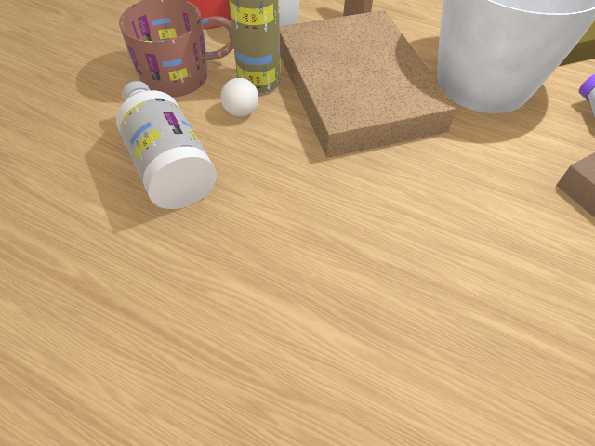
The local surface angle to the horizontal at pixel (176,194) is 90°.
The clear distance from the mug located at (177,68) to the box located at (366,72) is 54 millimeters.
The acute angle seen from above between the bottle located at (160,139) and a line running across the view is 61°.
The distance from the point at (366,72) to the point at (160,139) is 253 millimeters.
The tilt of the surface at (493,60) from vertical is 10°.
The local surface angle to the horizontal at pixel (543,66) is 80°.
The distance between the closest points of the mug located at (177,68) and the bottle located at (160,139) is 24 millimeters.
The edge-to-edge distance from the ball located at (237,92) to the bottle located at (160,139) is 50 millimeters.
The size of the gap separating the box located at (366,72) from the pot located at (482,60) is 19 millimeters.
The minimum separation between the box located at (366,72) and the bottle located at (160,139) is 121 millimeters.
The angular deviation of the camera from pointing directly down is 35°.
